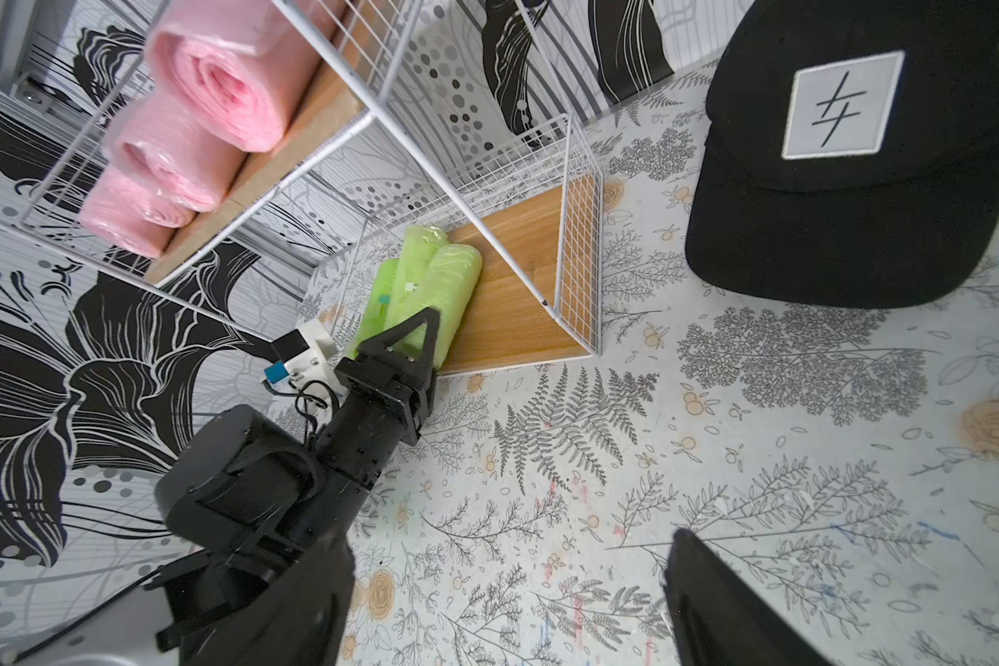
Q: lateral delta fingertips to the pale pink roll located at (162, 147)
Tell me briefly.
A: It comes to 171mm to the left.
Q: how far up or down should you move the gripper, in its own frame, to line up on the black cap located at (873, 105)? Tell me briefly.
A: It's 102mm up in the gripper's frame.
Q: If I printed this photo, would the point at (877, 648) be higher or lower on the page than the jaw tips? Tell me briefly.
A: The point at (877, 648) is lower in the photo.
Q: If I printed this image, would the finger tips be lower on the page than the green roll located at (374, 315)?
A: Yes.
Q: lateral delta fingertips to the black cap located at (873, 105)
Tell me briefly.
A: It comes to 214mm to the right.
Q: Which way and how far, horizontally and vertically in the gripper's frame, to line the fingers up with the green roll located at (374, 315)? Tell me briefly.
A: The gripper should go 163mm to the left and 92mm down.
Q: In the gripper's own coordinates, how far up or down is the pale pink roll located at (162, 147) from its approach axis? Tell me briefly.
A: A correction of 82mm up.
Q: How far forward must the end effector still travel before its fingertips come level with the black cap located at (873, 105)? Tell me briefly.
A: 195mm from the fingertips.
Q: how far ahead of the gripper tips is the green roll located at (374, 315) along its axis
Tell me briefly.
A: Looks like 345mm.
